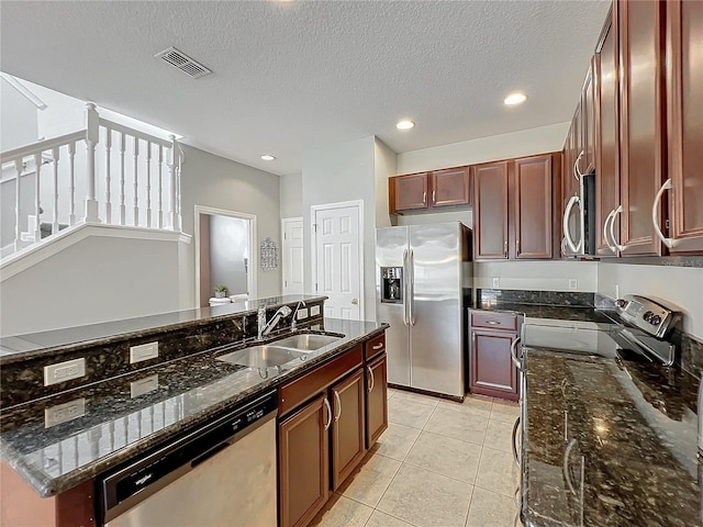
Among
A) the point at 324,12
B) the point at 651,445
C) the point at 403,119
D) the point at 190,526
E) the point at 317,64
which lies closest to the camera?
the point at 651,445

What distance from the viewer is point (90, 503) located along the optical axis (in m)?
0.85

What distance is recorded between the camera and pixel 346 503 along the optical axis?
6.40 ft

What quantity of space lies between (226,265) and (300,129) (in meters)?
4.00

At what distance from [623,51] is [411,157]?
3161mm

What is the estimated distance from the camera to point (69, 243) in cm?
260

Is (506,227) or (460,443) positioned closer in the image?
(460,443)

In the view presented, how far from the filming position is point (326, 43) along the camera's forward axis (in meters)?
2.21

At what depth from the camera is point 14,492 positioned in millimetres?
921

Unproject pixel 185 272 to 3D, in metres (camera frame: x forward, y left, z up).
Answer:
(4.06, 2.11, -0.12)

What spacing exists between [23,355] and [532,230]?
12.5 ft

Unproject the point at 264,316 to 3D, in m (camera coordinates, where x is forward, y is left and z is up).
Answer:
(2.08, 0.57, -0.35)

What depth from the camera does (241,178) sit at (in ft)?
16.2

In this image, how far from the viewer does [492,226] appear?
139 inches

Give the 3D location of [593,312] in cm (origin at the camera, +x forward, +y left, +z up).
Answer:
(308, -233, -47)

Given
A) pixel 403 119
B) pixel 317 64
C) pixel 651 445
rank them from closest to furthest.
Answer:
pixel 651 445, pixel 317 64, pixel 403 119

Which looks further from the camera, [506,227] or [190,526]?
[506,227]

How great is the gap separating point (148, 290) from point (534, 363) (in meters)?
3.31

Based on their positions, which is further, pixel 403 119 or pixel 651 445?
pixel 403 119

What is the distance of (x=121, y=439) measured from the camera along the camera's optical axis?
3.03 ft

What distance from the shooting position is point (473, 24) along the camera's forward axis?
80.4 inches

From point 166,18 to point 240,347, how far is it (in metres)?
2.06

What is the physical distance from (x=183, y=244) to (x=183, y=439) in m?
3.44
